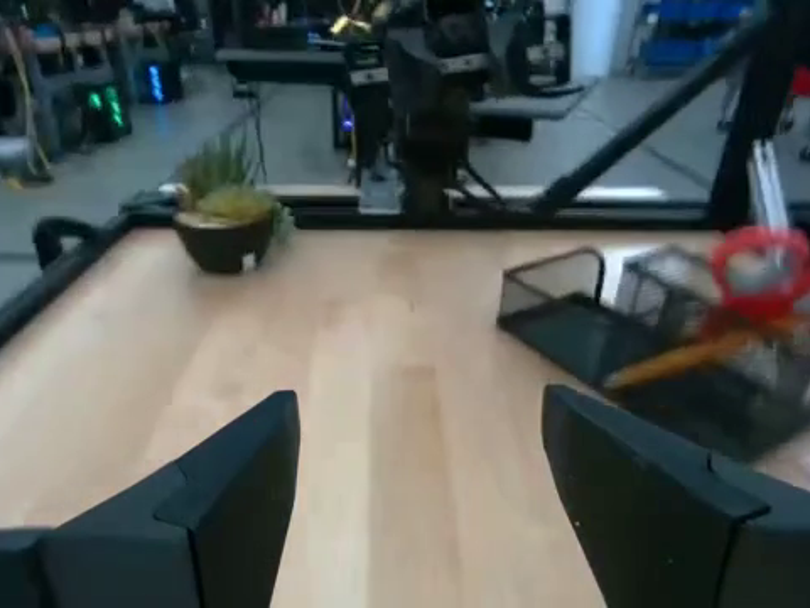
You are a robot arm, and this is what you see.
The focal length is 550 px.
In the photo, the red-handled scissors near (800, 272) is found to the right of the gripper.
In the gripper's forward direction, the gap from the tips to the red-handled scissors near (800, 272) measures 7.0 in.
